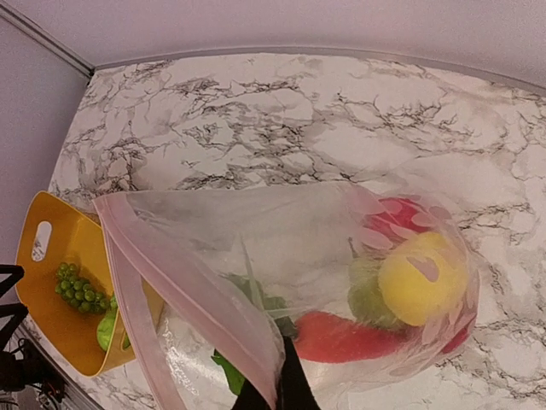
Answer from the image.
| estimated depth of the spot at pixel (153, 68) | 55.0 cm |
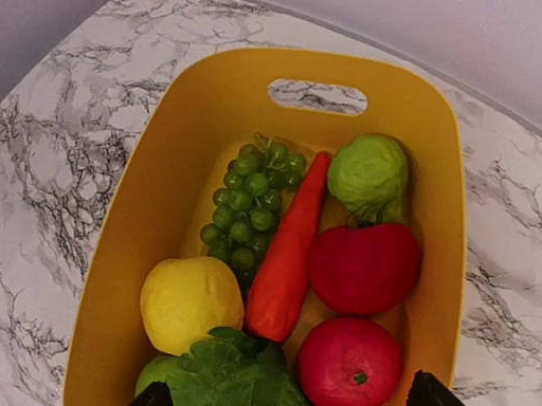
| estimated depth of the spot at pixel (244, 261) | 28.1 cm |
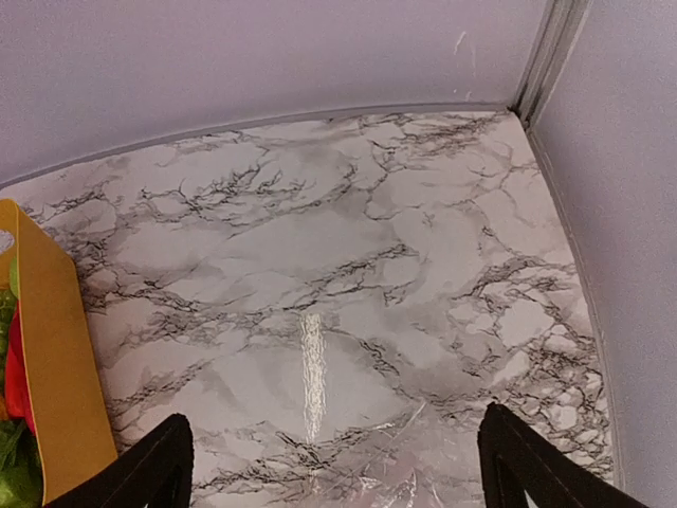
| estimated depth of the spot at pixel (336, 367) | 29.4 cm |
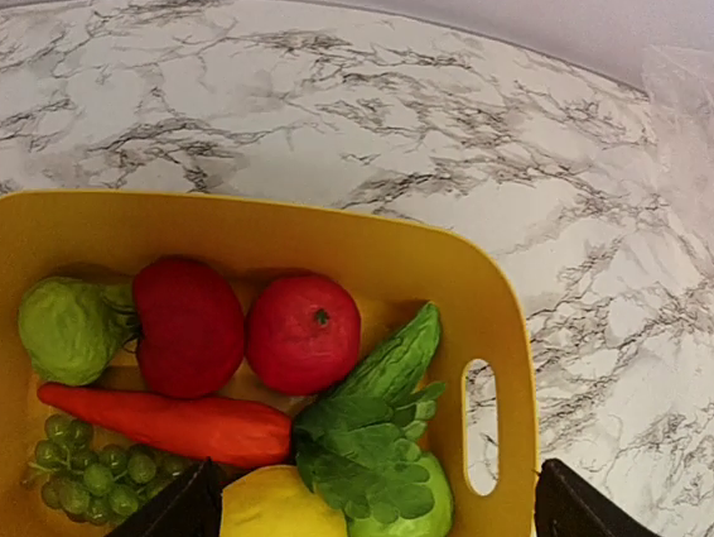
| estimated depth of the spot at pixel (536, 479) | 18.4 cm |
